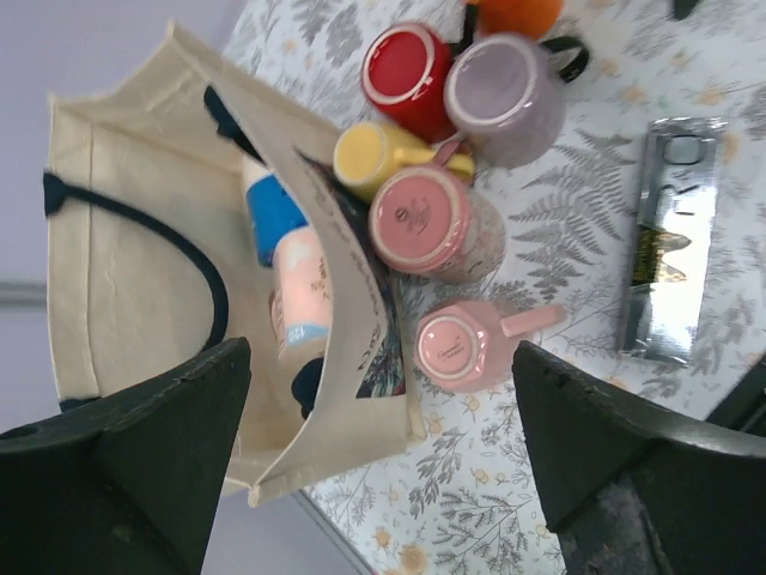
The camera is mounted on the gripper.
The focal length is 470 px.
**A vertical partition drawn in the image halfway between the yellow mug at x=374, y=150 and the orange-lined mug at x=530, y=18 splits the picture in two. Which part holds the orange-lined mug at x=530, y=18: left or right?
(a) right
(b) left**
a

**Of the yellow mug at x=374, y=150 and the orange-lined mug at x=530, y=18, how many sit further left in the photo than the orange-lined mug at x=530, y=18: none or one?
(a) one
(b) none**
a

